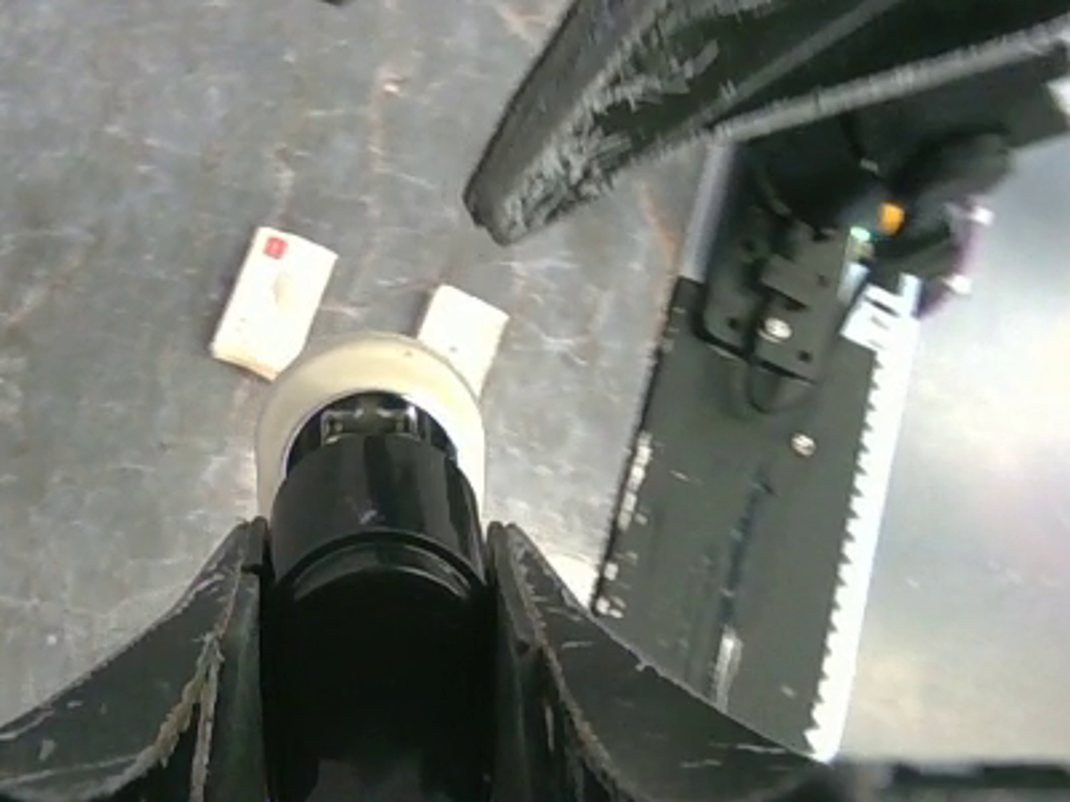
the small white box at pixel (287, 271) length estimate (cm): 6
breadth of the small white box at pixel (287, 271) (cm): 3
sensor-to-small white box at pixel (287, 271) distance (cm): 41
